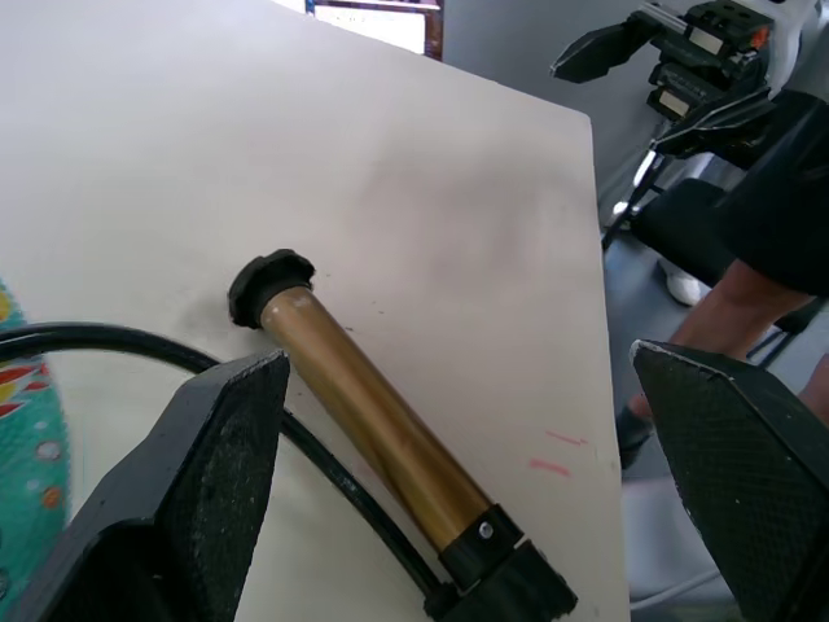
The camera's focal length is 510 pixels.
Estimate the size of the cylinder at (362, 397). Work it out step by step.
Real size ≈ 13.1 cm
Edges: (280, 292), (466, 529)
Size in the image = √((466 − 280)² + (529 − 292)²) = 301 px
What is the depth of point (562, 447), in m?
0.257
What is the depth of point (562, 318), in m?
0.330
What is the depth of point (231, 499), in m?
0.072
